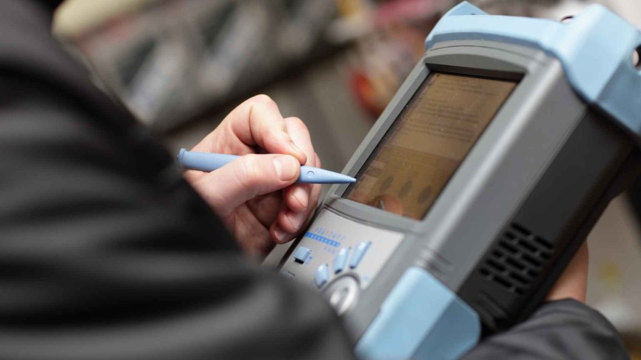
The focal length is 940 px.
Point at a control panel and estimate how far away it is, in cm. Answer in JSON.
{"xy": [341, 257], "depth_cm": 57.0}
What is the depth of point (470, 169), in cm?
54.5
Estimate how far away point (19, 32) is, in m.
0.416
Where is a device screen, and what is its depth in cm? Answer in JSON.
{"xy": [427, 143], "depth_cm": 60.3}
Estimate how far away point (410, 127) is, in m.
0.632
